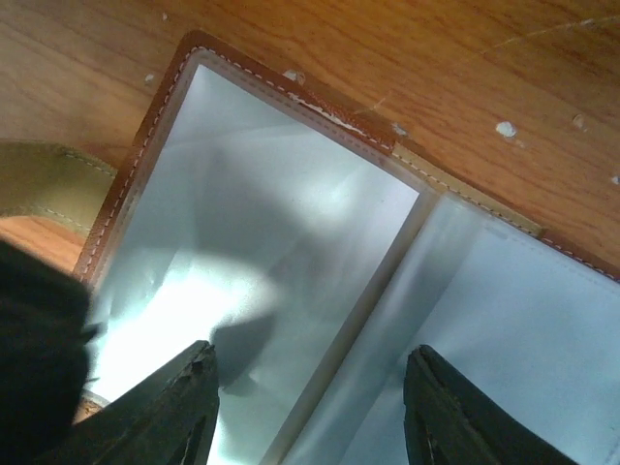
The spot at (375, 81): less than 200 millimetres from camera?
yep
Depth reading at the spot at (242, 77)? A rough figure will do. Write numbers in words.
ninety-nine millimetres
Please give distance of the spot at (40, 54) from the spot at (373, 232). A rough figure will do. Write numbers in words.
one hundred four millimetres
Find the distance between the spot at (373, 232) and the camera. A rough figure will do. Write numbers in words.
ninety-six millimetres
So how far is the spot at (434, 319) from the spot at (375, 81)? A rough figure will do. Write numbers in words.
sixty-three millimetres
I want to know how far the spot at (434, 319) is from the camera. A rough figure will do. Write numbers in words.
ninety-six millimetres
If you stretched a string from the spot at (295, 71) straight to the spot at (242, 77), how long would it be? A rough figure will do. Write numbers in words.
fourteen millimetres
